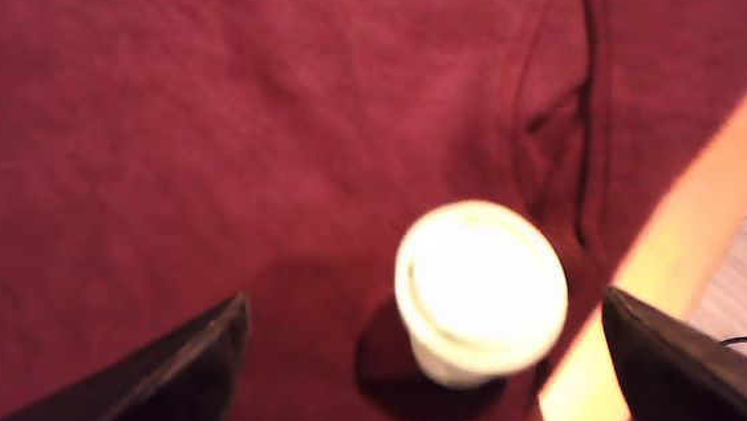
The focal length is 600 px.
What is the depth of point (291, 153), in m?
0.181
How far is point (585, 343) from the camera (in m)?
0.167
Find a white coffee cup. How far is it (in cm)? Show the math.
Location: (480, 291)
Opposite edges: (451, 205), (509, 373)
Size in the image = √((509 - 451)² + (373 - 205)²) = 178 px
Real size ≈ 3.7 cm
Distance from the camera = focal length · real size / size in the image = 600 · 3.7 / 178 = 12.5 cm
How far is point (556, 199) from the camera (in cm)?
18.0
